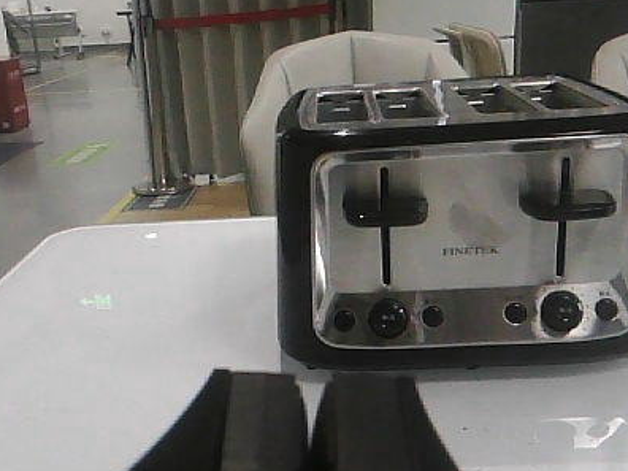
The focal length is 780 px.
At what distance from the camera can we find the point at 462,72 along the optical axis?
1.58m

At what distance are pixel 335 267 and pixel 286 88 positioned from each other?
1.07m

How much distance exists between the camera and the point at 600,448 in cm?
45.4

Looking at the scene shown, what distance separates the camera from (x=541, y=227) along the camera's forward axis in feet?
1.67

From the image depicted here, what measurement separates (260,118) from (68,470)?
1.08 metres

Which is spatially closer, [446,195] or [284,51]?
[446,195]

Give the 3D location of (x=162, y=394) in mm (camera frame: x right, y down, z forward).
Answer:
(-107, 112, 547)

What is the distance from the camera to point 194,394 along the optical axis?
1.786 ft

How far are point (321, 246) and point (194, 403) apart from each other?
407mm

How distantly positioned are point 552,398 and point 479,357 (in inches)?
2.10

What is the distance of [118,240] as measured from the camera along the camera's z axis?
0.89 meters

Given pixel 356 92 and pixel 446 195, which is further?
pixel 356 92

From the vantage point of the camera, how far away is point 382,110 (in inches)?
23.48

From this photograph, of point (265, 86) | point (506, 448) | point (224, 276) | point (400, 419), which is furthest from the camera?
point (265, 86)

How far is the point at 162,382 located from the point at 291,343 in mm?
100

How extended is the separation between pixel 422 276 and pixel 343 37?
119.8 cm

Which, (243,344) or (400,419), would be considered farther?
(243,344)

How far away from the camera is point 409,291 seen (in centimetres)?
52.7

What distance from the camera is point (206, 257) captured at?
0.81 metres

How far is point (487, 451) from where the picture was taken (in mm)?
457

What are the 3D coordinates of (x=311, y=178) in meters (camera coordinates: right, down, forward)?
(-0.002, -0.037, 0.498)

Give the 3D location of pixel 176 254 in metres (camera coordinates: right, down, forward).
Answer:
(-0.147, 0.020, 0.832)

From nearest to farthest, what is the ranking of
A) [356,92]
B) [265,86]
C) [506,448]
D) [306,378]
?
1. [506,448]
2. [306,378]
3. [356,92]
4. [265,86]
